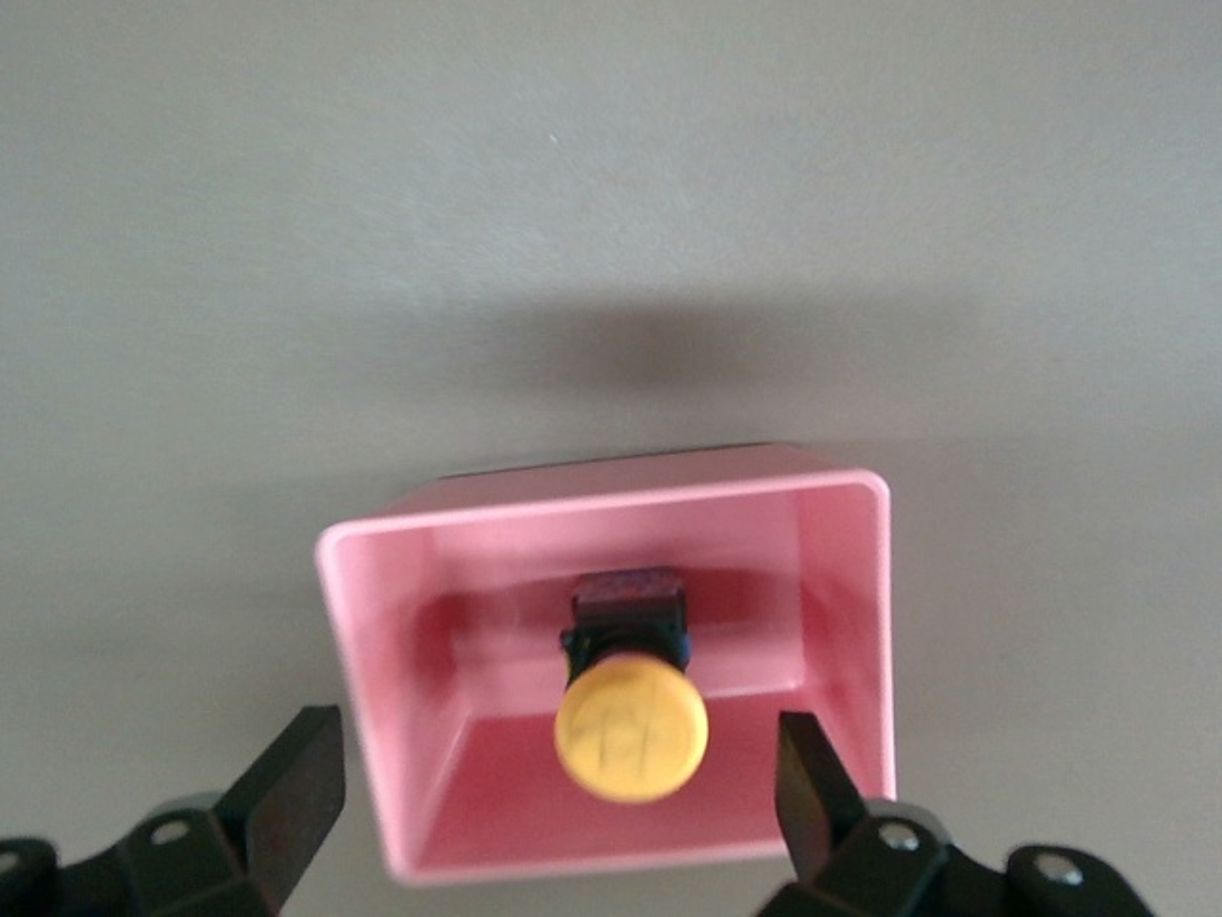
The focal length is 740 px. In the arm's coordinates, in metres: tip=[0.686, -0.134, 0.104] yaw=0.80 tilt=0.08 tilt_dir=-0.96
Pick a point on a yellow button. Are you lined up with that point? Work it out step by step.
Yellow button: at (634, 717)
Where the gripper would land: (580, 627)
Gap right in the image ≈ 0.015 m
Gap up in the image ≈ -0.009 m
Image right, in the arm's axes = (cos(yaw), sin(yaw)) = (cos(0.80), sin(0.80)) = (0.697, 0.717)
Image up, in the arm's axes = (-sin(yaw), cos(yaw)) = (-0.717, 0.697)
Move = gap right × image right + gap up × image up = 0.015 × (0.697, 0.717) + (-0.009) × (-0.717, 0.697) = (0.017, 0.004) m
Goal = tip + move = (0.686, -0.134) + (0.017, 0.004) = (0.703, -0.130) m
Distance to move = √(0.017² + 0.004²) = 0.017 m
Lined up (within 0.02 m)? 0.017 < 0.02, so yes
